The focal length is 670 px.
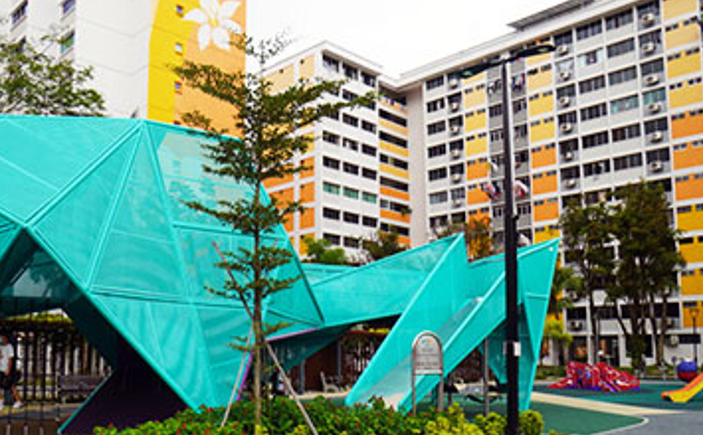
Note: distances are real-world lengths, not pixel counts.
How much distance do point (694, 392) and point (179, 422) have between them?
2531cm

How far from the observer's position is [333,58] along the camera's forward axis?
238ft

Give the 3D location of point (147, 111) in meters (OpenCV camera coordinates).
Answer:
(-14.19, -7.27, 46.01)

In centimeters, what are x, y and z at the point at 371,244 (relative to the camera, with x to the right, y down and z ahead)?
(140, 222, 5342)

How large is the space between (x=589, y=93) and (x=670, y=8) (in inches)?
360

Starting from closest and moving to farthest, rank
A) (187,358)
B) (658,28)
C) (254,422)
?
(254,422)
(187,358)
(658,28)

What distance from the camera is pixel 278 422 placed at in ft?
35.2

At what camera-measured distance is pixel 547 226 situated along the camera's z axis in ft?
223

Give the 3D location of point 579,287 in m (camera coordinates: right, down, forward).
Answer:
(17.81, 5.77, 55.28)

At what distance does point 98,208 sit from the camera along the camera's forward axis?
1274cm

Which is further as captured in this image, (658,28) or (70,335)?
(658,28)

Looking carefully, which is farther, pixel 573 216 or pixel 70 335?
pixel 573 216

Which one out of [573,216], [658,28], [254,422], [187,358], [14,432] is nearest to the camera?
[254,422]

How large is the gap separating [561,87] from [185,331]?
6371cm

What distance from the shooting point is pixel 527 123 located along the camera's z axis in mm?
71570

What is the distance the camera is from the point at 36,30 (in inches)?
1857

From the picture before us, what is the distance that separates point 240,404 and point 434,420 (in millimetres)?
3689

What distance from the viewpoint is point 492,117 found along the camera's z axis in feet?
245

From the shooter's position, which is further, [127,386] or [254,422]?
[127,386]

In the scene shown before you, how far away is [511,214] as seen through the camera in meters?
13.8

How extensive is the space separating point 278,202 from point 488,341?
1139cm

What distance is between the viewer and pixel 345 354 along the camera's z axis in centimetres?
3342

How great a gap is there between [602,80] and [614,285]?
27412 mm
